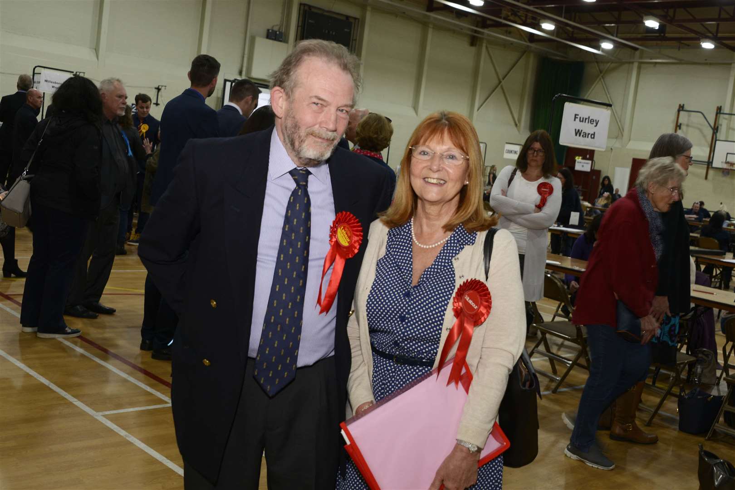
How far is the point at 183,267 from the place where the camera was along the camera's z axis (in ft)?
6.61

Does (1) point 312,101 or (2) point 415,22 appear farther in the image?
(2) point 415,22

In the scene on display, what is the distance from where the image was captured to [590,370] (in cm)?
400

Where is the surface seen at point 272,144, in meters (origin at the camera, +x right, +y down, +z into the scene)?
(-0.25, -0.27, 1.95)

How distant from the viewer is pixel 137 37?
45.4 ft

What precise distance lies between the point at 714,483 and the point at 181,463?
91.9 inches

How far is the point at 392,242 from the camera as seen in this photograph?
2.09 meters

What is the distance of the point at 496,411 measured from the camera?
1.91 meters

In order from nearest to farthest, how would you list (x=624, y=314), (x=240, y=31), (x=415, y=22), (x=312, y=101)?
(x=312, y=101), (x=624, y=314), (x=240, y=31), (x=415, y=22)

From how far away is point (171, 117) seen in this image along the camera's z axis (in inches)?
183

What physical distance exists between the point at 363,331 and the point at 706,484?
191cm

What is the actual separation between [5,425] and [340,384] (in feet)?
7.91

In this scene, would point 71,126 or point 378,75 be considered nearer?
point 71,126

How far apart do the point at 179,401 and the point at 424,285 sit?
728 mm

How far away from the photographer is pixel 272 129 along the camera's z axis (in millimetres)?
2010

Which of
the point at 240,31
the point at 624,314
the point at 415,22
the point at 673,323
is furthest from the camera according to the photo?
the point at 415,22

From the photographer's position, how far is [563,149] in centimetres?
2275

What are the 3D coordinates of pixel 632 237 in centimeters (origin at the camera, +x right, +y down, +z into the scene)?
(137, -4, 373)

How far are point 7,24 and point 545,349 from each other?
10565 mm

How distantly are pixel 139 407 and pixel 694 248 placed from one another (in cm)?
831

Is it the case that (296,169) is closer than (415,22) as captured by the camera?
Yes

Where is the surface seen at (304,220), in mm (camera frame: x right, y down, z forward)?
(-163, -64, 1865)

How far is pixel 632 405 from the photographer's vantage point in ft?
14.9
